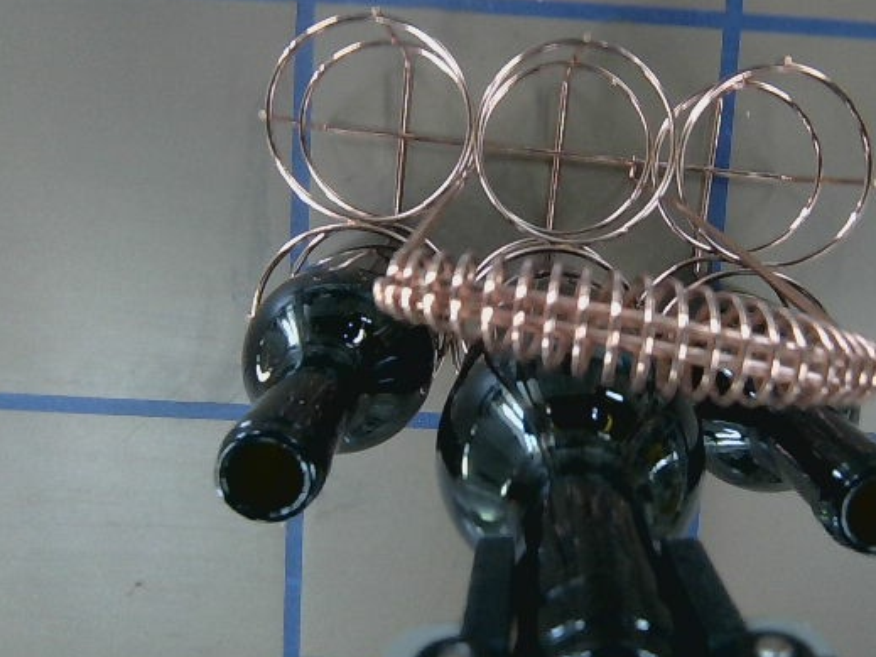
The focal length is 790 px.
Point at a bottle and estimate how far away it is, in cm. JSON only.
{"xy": [318, 318], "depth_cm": 28.1}
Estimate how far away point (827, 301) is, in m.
0.46
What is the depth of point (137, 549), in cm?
46.6
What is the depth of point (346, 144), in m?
0.44
